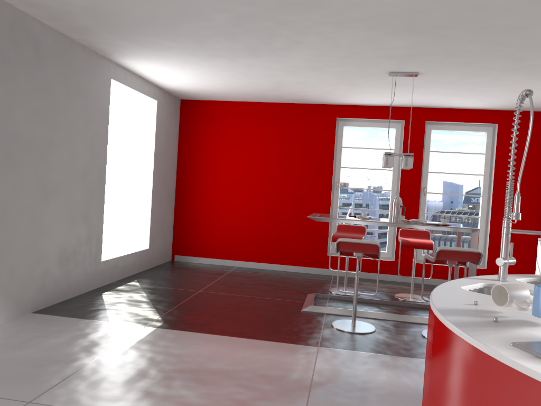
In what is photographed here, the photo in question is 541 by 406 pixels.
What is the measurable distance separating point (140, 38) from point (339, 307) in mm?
3455

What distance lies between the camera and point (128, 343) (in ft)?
11.9

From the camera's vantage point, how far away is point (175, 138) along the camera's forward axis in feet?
24.4

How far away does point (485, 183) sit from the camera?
271 inches

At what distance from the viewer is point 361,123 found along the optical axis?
7159 mm

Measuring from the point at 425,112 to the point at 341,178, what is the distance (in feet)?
5.10

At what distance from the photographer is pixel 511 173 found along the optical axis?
2.31 m

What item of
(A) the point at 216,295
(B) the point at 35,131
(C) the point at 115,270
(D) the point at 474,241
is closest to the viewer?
(B) the point at 35,131

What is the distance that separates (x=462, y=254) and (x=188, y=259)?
458cm

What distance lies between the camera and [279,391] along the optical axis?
9.63 feet

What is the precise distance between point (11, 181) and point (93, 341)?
149 cm

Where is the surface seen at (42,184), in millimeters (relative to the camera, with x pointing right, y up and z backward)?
(-2086, 166, -4277)

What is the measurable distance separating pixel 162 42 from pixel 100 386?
3141mm

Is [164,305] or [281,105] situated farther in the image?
[281,105]

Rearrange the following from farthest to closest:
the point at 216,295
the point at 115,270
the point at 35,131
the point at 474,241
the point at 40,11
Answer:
the point at 115,270 > the point at 216,295 > the point at 474,241 > the point at 35,131 > the point at 40,11

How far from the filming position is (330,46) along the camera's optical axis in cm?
431

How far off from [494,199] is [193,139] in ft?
15.2

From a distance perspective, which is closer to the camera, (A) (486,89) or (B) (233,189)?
(A) (486,89)

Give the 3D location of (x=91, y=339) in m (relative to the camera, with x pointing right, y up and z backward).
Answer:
(-1.40, -1.07, -3.65)

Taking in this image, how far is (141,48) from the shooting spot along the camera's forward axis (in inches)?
188

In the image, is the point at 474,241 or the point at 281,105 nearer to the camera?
the point at 474,241

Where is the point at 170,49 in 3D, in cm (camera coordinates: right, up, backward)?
(-101, 155, -473)

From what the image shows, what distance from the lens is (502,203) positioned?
6744 millimetres
